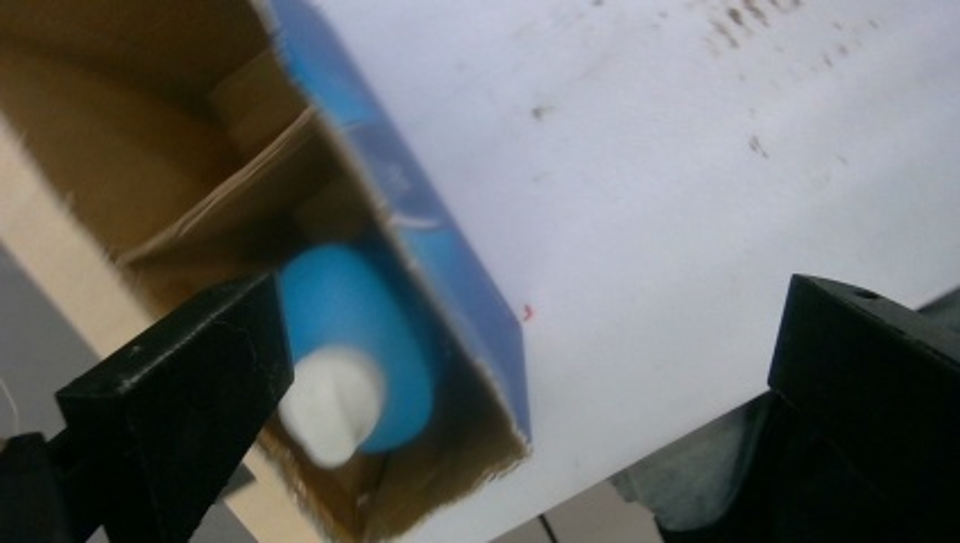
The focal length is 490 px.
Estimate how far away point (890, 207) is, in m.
0.328
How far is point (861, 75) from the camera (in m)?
0.311
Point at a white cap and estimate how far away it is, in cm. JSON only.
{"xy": [331, 406], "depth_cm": 15.0}
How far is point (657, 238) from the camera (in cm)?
33.7
